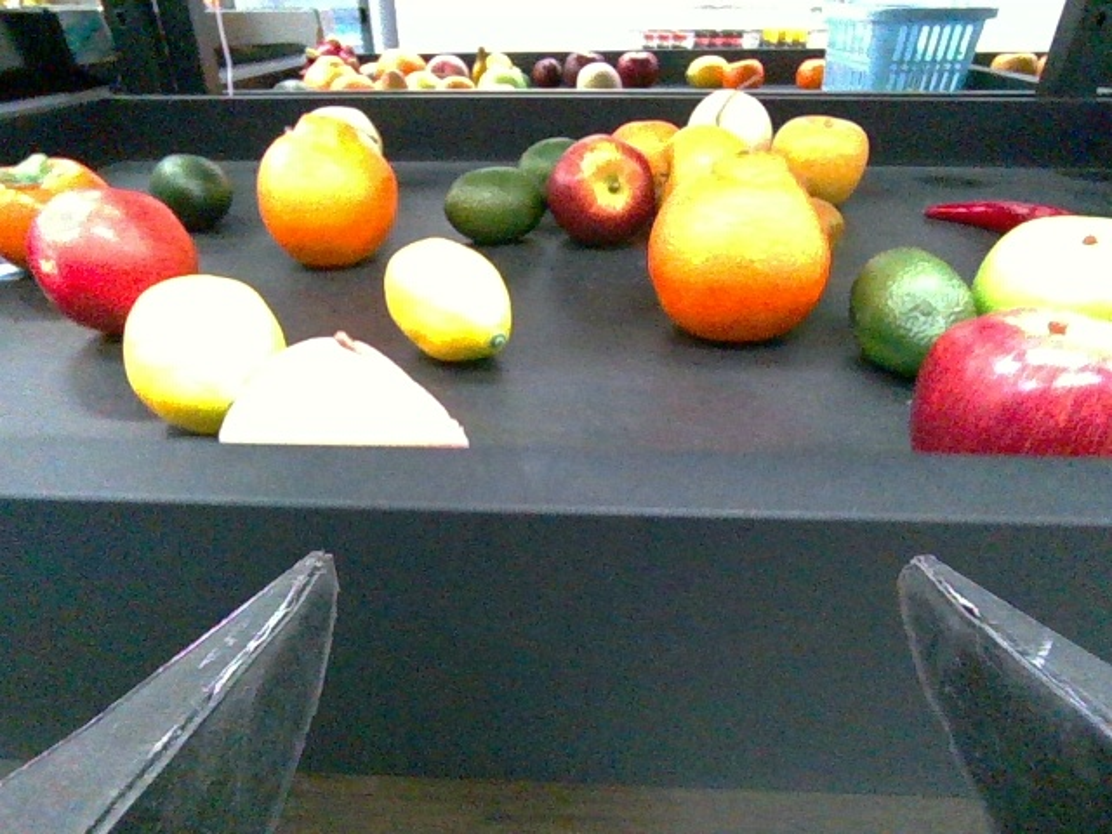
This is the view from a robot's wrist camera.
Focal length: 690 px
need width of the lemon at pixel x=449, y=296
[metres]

0.066 metres

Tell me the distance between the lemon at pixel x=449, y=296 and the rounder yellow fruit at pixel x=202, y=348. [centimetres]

11.4 centimetres

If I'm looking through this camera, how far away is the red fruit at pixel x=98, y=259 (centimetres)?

36.1 centimetres

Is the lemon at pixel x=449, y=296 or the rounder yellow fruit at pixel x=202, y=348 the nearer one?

the rounder yellow fruit

